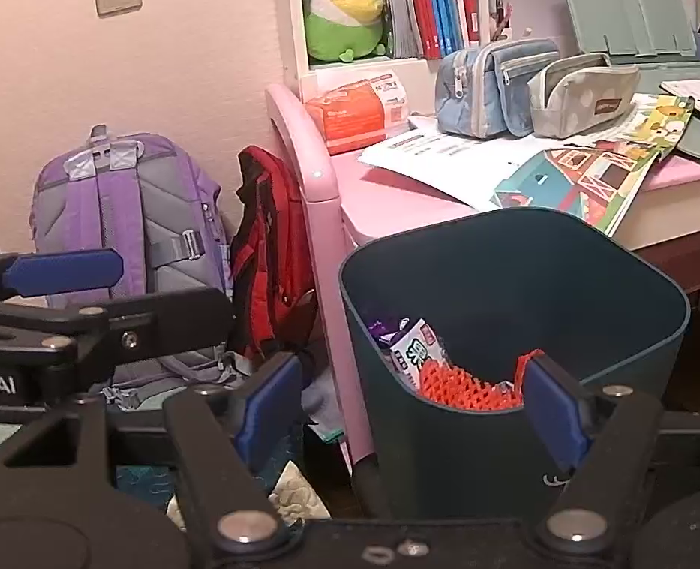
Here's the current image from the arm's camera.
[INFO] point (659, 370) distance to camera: 30.3cm
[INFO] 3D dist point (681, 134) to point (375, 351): 49.1cm
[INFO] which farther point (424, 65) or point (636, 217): Point (424, 65)
